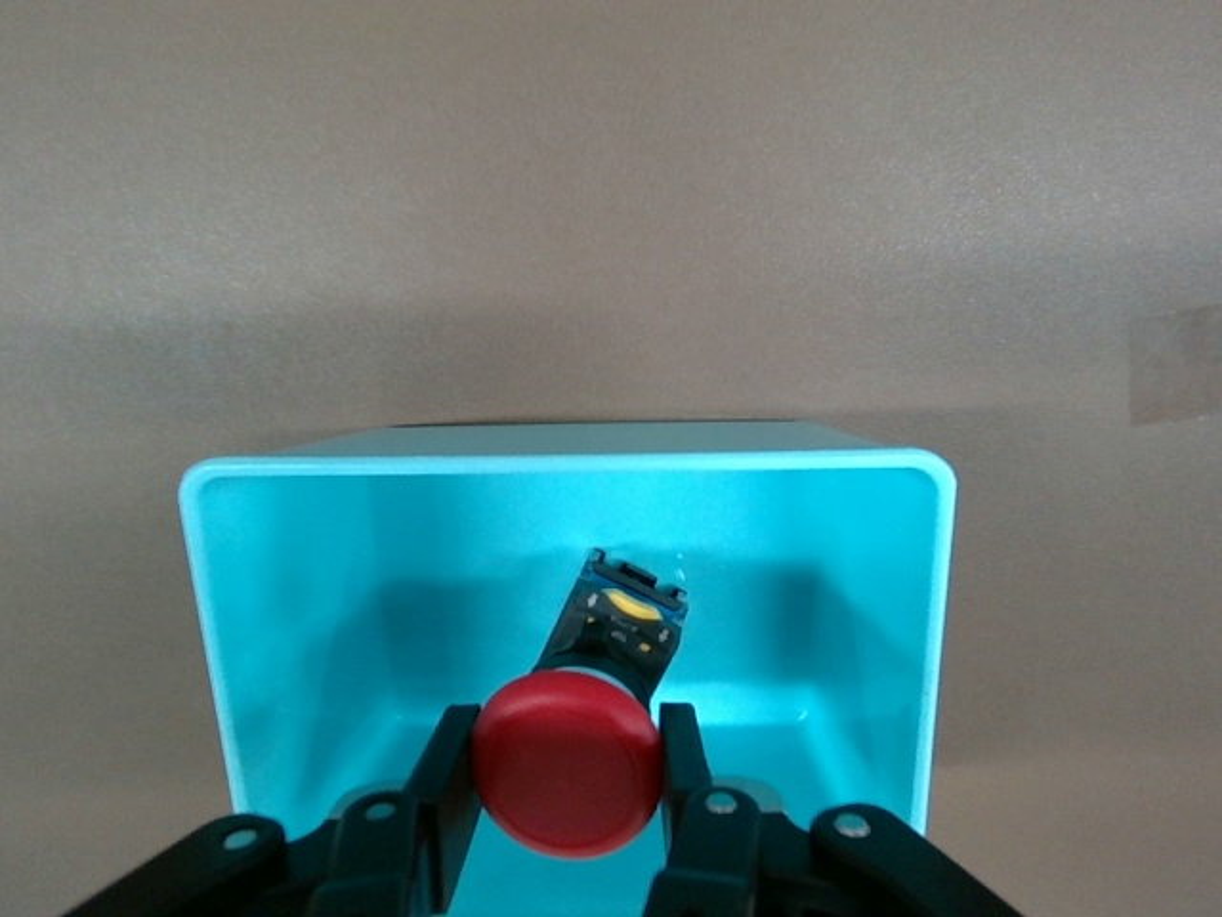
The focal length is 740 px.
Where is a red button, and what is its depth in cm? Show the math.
Location: (566, 749)
Opposite edges: (474, 764), (661, 764)
Apparent size = 661 - 474 = 187 px
Real size ~ 3.6 cm
Depth = focal length * real size / apparent size = 740 * 3.6 / 187 = 14.2 cm
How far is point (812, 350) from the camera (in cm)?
19.8
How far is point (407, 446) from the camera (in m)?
0.159
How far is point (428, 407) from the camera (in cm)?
20.5
